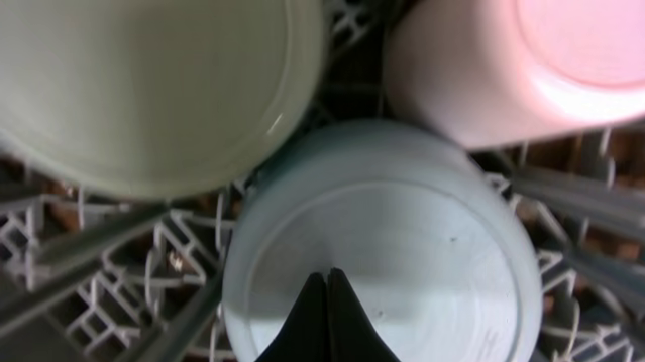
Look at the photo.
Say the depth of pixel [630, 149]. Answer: roughly 7.0 inches
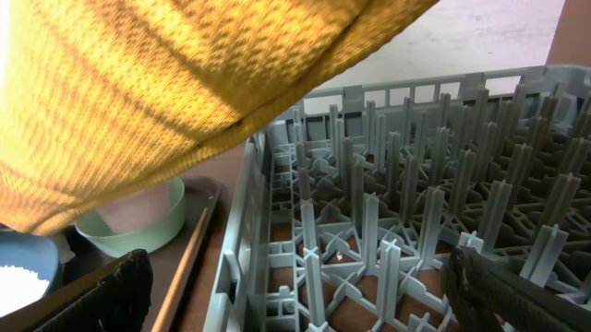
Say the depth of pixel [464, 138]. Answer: roughly 15.8 inches
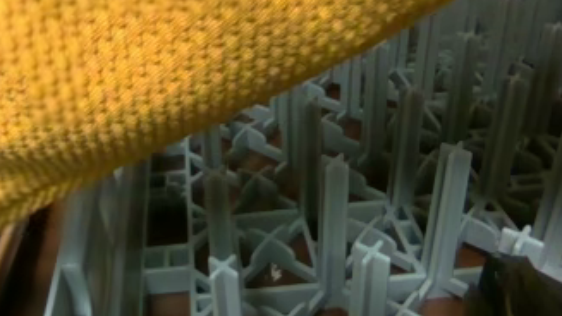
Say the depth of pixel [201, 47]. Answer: roughly 4.3 inches
